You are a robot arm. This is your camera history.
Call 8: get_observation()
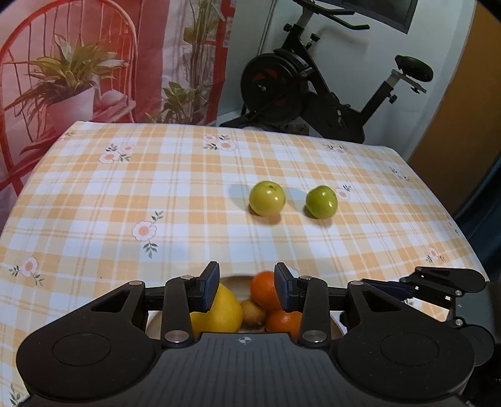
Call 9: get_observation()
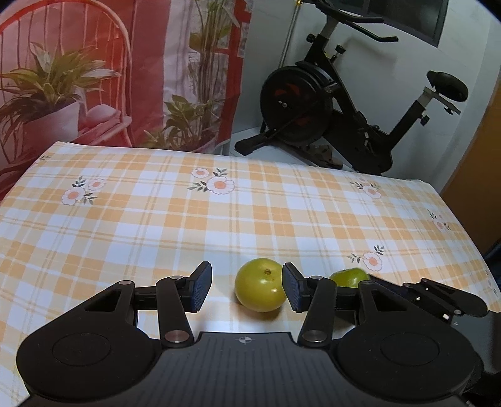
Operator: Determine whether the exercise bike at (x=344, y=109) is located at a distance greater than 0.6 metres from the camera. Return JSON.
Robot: {"answer": true}
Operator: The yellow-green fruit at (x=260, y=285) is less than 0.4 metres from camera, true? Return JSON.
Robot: {"answer": true}
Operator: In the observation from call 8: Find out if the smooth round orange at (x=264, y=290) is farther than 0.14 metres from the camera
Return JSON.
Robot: {"answer": true}
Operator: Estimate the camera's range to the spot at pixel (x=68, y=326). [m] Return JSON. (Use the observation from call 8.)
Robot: {"answer_m": 0.052}
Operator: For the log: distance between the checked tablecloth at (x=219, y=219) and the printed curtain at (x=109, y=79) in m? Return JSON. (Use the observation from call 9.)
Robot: {"answer_m": 0.442}
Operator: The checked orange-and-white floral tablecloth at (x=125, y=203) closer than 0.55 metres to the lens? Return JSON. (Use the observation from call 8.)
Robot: {"answer": true}
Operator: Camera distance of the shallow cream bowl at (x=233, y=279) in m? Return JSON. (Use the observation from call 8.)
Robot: {"answer_m": 0.217}
